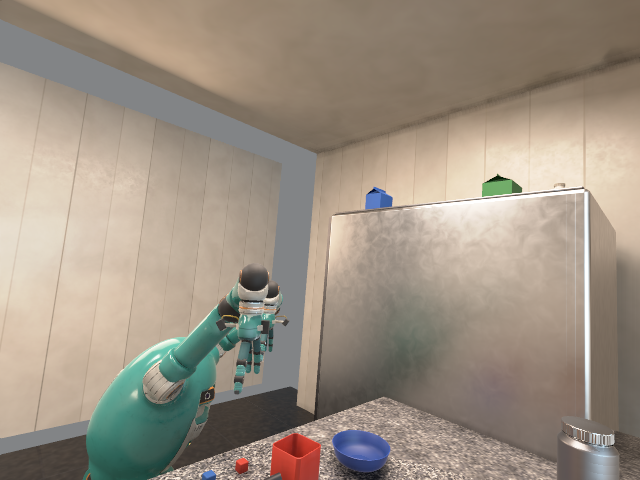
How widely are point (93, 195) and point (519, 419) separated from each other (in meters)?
3.528

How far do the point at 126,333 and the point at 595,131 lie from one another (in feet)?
13.476

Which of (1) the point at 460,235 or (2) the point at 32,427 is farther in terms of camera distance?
(2) the point at 32,427

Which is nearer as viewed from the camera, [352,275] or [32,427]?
[352,275]

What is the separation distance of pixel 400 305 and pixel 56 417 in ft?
10.337

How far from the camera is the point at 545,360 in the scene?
1.176m

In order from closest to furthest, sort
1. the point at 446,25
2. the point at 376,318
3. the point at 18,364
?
the point at 376,318 < the point at 446,25 < the point at 18,364

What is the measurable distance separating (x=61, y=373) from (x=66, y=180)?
168.1cm

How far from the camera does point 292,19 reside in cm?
187.2

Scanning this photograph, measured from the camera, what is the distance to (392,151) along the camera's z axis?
3161mm

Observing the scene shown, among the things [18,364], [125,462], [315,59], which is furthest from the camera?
[18,364]

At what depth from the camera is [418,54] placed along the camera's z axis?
208.0 cm

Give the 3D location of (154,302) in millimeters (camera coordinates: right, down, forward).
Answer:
(-1703, 643, 3381)

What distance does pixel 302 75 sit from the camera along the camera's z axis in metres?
2.398

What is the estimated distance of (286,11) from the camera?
1.817m

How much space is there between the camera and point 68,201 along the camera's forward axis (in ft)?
9.522

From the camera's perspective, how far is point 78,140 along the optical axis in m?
2.961

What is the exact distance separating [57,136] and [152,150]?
0.771 metres

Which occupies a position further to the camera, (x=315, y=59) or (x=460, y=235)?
(x=315, y=59)

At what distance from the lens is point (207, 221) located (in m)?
3.795

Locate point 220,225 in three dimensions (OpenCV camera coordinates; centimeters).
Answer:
(-118.3, -17.2, 390.7)

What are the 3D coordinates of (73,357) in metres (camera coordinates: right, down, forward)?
(-2.180, 1.039, 2.907)

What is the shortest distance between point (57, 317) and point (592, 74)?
4431mm
